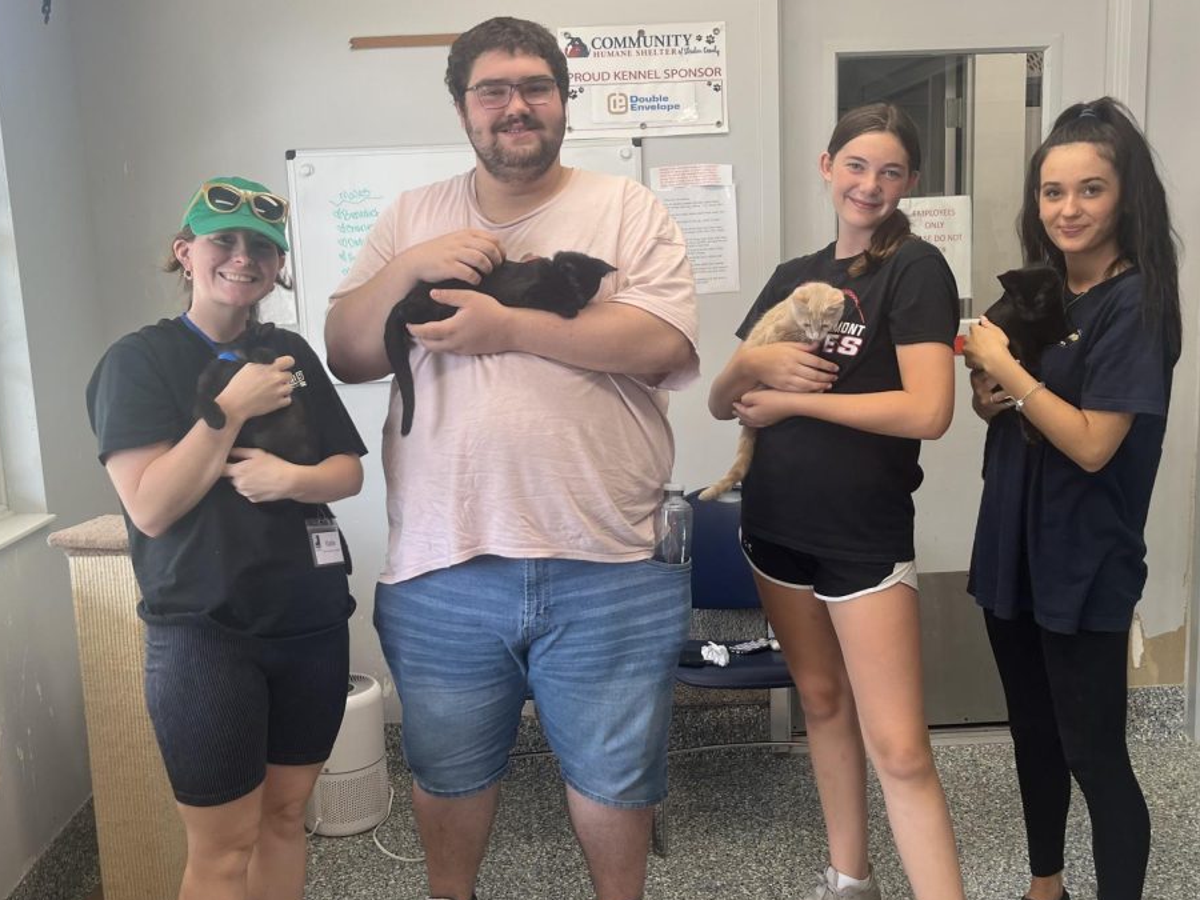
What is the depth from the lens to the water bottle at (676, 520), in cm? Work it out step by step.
Opposite edges: (675, 485), (672, 565)
Physical span across the line of sight: about 13.2 cm
Span in pixels = sqrt((675 - 672)^2 + (565 - 485)^2) = 80 px
Focal length: about 1130 px
Depth = focal length * physical span / span in pixels = 1130 * 13.2 / 80 = 186.4 cm
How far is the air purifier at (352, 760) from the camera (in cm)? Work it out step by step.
Opposite edges: (374, 677), (322, 837)
Physical span across the line of sight: about 40.4 cm
Span in pixels = sqrt((374 - 322)^2 + (837 - 677)^2) = 168 px
Depth = focal length * physical span / span in pixels = 1130 * 40.4 / 168 = 271.7 cm
